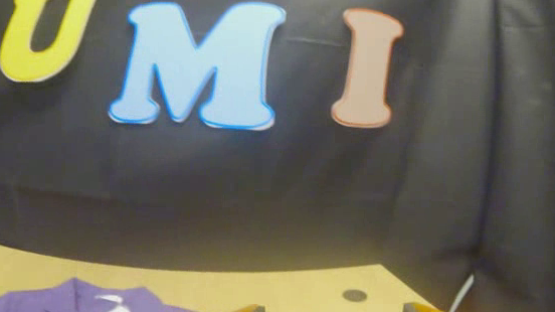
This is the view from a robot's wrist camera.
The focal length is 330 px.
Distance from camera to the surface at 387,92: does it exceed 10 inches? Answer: yes
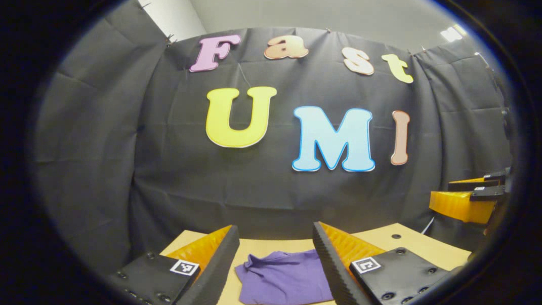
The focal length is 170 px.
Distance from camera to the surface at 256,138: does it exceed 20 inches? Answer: yes
